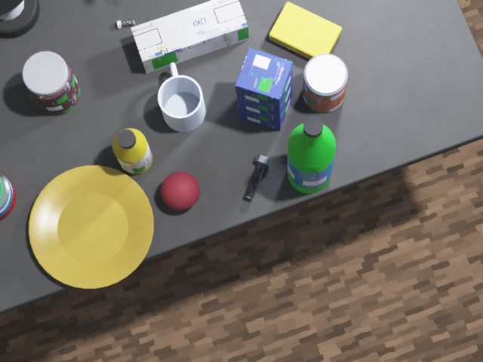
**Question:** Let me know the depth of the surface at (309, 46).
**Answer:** 2.19 m

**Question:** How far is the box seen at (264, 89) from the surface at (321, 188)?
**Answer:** 0.23 m

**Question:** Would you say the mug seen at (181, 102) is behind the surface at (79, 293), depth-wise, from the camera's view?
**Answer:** no

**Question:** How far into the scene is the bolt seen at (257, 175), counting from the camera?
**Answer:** 2.16 m

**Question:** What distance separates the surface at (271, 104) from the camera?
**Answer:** 2.05 m

